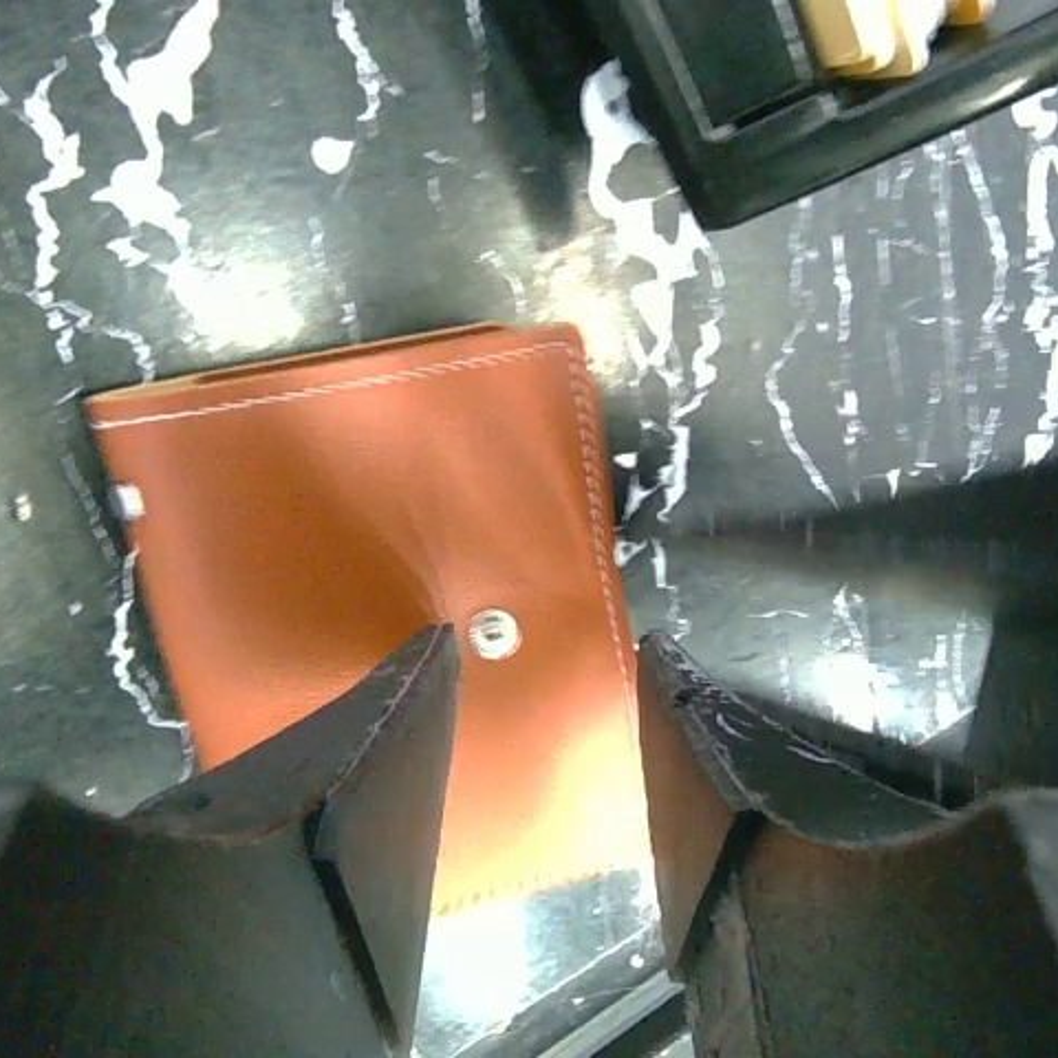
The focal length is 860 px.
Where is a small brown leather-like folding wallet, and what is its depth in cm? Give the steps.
Position in the image: (327, 505)
Endpoints: (167, 669), (621, 590)
Apparent size = √((621 - 167)² + (669 - 590)²) = 461 px
Actual size ≈ 7.9 cm
Distance from the camera = focal length · actual size / apparent size = 860 · 7.9 / 461 = 14.7 cm
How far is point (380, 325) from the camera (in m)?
0.153
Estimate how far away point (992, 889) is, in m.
0.036
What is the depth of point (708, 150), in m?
0.138
